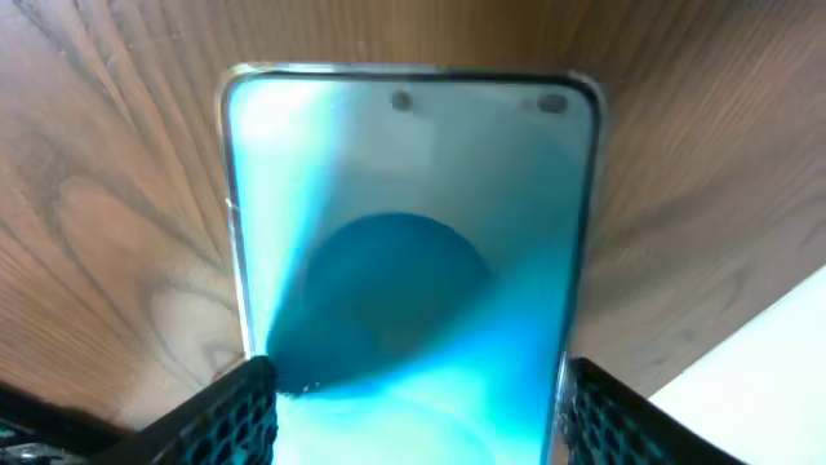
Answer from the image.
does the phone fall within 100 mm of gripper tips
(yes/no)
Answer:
yes
